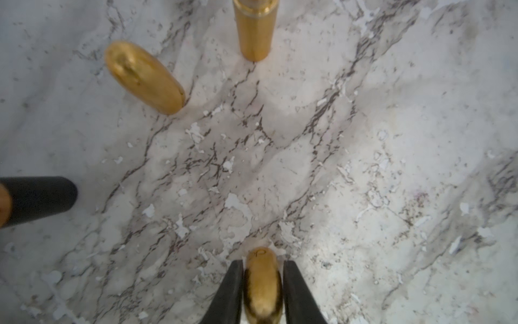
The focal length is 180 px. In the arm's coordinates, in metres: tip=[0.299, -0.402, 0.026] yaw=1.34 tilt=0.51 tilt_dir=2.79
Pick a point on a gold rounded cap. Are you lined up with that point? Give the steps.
Gold rounded cap: at (262, 283)
Going straight down, the gripper lands at: (261, 267)
Offset right in the picture: about -0.001 m
Offset up in the picture: about 0.001 m
Picture right, in the arm's axes = (cos(yaw), sin(yaw)) = (cos(1.34), sin(1.34)) = (0.229, 0.973)
Picture up, in the arm's axes = (-sin(yaw), cos(yaw)) = (-0.973, 0.229)
Move = offset right * picture right + offset up * picture up = -0.001 * (0.229, 0.973) + 0.001 * (-0.973, 0.229) = (-0.001, -0.001) m
Target = tip + move = (0.299, -0.402) + (-0.001, -0.001) = (0.298, -0.403) m
Length of the move = sqrt((-0.001)^2 + (-0.001)^2) = 0.001 m
Lined up (within 0.02 m)? 0.001 < 0.02, so yes
